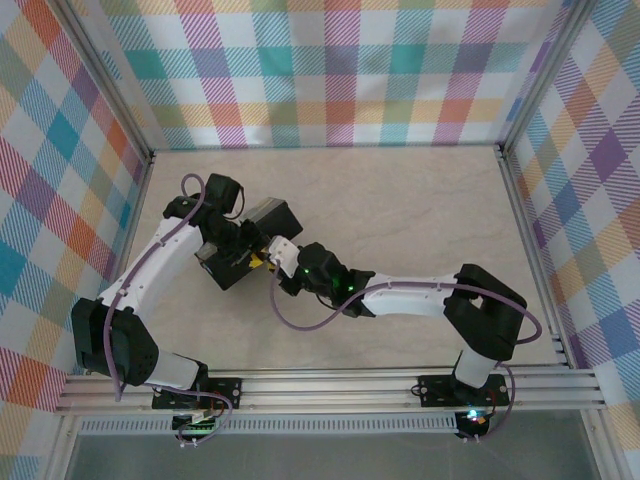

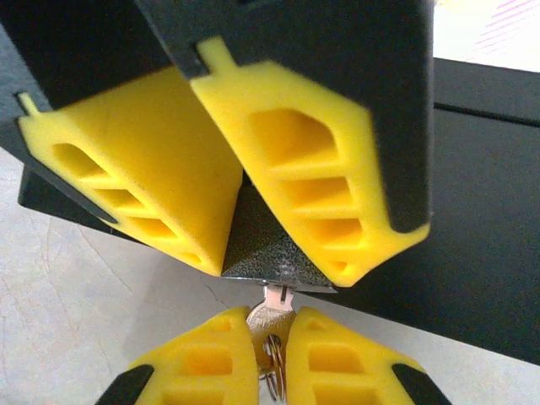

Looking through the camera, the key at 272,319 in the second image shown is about 3.6 in away.
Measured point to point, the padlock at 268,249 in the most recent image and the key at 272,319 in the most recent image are 0.8 in apart.
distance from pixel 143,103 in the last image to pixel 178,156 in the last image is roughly 0.6 in
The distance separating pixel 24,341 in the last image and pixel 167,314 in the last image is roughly 3.6 in.
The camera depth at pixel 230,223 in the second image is 3.9 in.
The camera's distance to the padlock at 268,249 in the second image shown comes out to 3.6 in.
